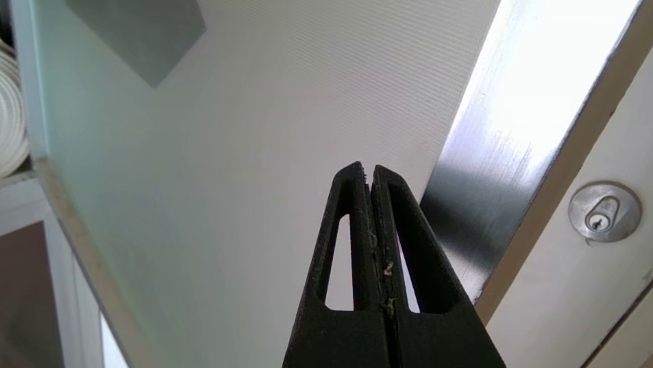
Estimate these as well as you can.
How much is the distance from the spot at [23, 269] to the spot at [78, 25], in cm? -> 43.5
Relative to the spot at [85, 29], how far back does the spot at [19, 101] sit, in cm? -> 17.9
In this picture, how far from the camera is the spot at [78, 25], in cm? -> 44.1
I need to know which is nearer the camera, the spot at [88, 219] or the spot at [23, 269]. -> spot at [88, 219]
